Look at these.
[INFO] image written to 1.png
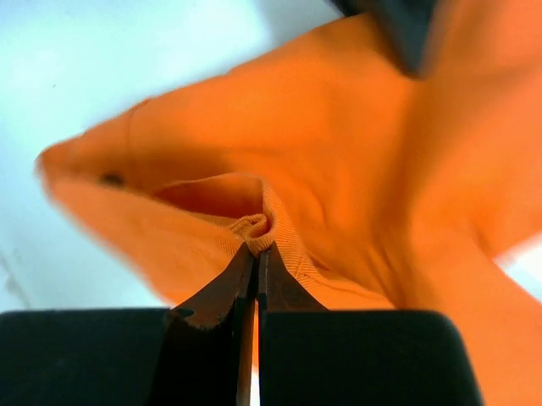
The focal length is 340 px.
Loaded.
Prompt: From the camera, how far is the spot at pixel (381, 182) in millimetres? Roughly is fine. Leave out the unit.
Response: 248

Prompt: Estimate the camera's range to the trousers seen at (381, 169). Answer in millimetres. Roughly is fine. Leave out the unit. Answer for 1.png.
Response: 247

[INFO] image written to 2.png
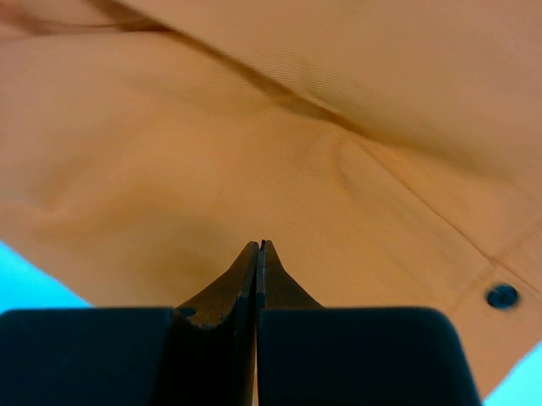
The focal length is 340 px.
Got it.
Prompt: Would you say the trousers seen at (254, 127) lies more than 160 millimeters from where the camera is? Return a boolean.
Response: true

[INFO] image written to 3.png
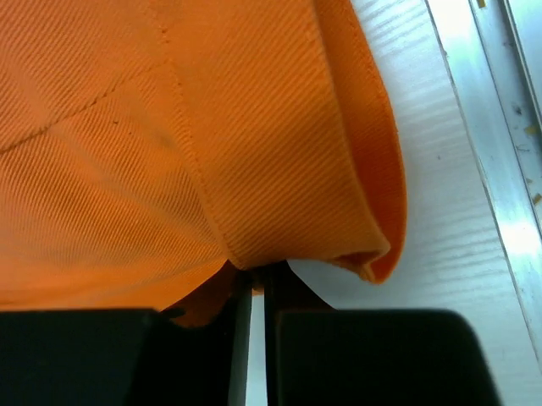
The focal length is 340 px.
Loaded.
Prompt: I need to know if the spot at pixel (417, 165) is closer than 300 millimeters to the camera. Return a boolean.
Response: true

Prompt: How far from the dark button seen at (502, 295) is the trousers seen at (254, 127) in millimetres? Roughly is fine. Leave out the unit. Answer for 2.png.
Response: 216

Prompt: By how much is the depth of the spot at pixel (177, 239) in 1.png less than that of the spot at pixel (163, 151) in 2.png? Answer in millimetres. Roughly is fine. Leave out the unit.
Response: 61

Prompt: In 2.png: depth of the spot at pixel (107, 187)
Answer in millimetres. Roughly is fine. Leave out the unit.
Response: 254

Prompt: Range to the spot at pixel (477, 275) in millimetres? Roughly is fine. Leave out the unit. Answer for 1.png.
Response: 235

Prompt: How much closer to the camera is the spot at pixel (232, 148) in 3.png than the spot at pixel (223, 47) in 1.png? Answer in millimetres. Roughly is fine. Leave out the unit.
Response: 182

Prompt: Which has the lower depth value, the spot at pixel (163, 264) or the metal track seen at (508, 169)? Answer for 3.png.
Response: metal track seen at (508, 169)

